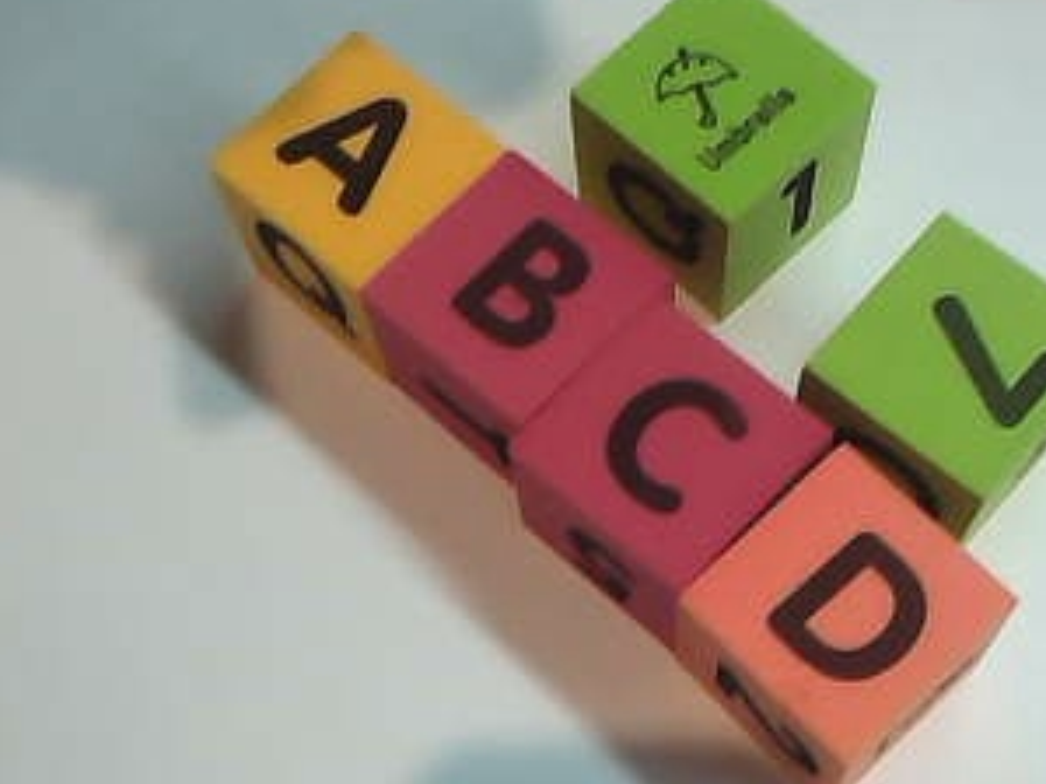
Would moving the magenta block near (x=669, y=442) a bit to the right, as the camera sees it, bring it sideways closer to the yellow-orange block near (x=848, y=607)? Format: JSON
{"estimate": "yes"}
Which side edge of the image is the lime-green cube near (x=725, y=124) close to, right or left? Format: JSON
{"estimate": "right"}
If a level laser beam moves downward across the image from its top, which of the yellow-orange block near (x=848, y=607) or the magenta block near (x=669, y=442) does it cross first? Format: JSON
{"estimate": "the magenta block"}
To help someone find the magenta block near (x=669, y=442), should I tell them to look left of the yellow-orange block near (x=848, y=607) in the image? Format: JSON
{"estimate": "yes"}
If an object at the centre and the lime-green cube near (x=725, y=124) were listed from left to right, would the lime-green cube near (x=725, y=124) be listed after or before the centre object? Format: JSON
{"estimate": "after"}
